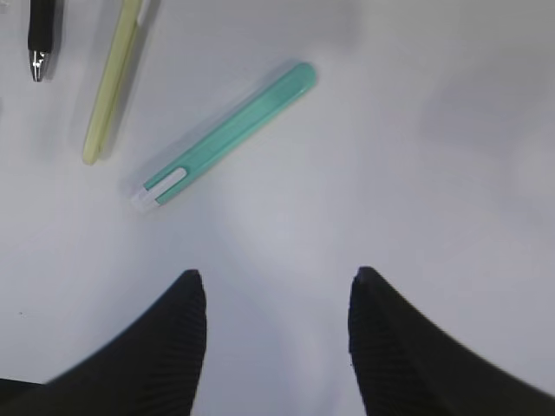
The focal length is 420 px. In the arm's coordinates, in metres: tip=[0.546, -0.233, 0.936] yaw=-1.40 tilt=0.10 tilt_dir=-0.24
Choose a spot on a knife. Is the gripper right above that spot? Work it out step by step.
Knife: at (227, 132)
Going straight down, the gripper lands at: (261, 155)
Offset right in the picture: about -0.019 m
Offset up in the picture: about 0.015 m
Picture right, in the arm's axes = (cos(yaw), sin(yaw)) = (cos(-1.40), sin(-1.40)) = (0.170, -0.985)
Picture up, in the arm's axes = (-sin(yaw), cos(yaw)) = (0.985, 0.170)
Move = offset right * picture right + offset up * picture up = -0.019 * (0.170, -0.985) + 0.015 * (0.985, 0.170) = (0.012, 0.021) m
Target = tip + move = (0.546, -0.233) + (0.012, 0.021) = (0.558, -0.212) m
Length of the move = sqrt(0.012^2 + 0.021^2) = 0.024 m
Lined up (within 0.02 m)? 0.024 >= 0.02, so no
